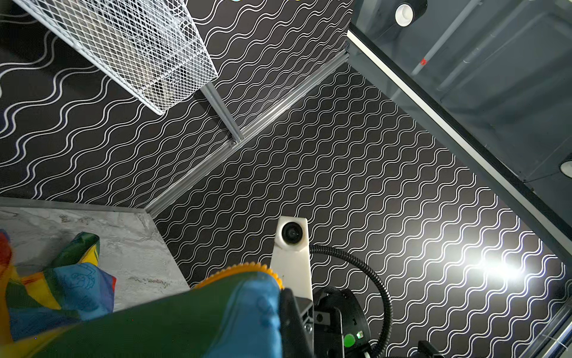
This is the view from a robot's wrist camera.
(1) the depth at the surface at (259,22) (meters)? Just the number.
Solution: 0.44
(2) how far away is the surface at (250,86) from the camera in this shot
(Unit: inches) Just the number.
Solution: 22
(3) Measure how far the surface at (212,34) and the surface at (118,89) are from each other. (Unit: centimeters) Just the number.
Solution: 20
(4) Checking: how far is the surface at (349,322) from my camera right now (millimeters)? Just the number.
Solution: 240
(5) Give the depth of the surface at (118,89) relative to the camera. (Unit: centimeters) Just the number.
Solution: 35
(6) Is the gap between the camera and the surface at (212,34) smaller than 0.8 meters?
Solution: yes
